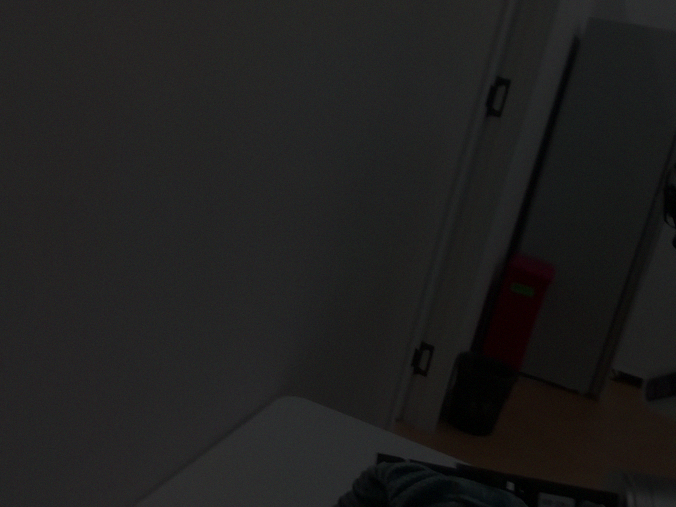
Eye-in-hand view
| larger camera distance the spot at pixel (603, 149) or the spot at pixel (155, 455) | The spot at pixel (603, 149) |
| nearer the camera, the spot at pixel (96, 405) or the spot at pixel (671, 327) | The spot at pixel (96, 405) |
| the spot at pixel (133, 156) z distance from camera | 0.4m |
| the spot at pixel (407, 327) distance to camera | 1.3m |
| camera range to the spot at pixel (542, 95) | 2.3m |
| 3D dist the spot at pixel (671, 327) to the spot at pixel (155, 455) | 3.2m |
